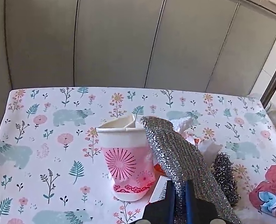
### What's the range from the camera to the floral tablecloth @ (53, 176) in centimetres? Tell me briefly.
Estimated at 21.3 centimetres.

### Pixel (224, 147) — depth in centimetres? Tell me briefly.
Roughly 28.8 centimetres from the viewpoint.

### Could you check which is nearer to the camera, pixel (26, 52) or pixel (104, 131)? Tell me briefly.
Closer: pixel (104, 131)

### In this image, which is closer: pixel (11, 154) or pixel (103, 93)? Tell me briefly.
Looks like pixel (11, 154).

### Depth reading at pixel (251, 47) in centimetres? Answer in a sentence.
It's roughly 103.6 centimetres from the lens.

